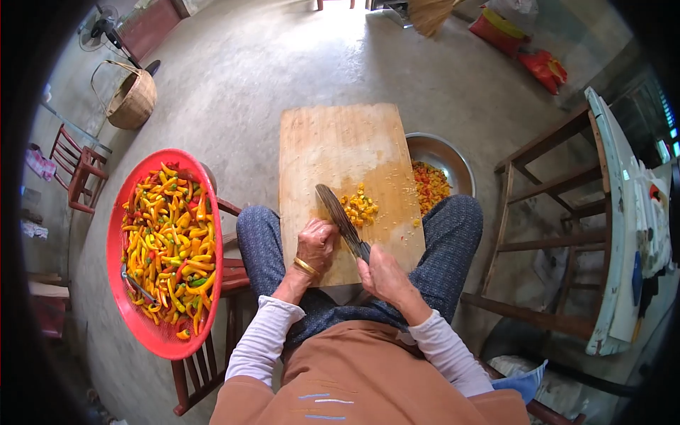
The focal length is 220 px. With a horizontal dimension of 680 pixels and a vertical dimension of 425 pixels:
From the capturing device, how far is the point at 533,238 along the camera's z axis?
84.4 cm

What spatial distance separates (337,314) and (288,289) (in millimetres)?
138

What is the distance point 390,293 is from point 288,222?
0.862 ft

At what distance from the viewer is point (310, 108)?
20.37 inches

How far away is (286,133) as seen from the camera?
49.8 cm

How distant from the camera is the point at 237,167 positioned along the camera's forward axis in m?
0.788

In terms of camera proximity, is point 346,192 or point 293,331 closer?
point 293,331

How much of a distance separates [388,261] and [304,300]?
0.682ft

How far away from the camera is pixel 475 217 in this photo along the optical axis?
391 millimetres

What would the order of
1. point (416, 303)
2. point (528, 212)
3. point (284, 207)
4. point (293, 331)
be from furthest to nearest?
1. point (528, 212)
2. point (284, 207)
3. point (293, 331)
4. point (416, 303)

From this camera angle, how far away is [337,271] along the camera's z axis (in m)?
0.443

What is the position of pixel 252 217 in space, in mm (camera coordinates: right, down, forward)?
(-206, 3, 403)

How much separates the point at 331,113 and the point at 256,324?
506 mm

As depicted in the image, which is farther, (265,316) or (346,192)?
(346,192)

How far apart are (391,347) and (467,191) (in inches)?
25.61

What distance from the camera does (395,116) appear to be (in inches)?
20.83

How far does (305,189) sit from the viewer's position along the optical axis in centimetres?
47.3

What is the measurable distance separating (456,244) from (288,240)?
34.3 centimetres

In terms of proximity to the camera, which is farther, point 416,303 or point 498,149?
point 498,149

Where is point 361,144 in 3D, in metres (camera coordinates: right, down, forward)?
(0.015, -0.172, 0.504)

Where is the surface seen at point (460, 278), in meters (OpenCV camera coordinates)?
(0.212, 0.127, 0.388)

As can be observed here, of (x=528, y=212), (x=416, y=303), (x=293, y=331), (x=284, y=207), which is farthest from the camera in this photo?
(x=528, y=212)

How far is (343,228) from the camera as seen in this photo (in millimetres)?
437
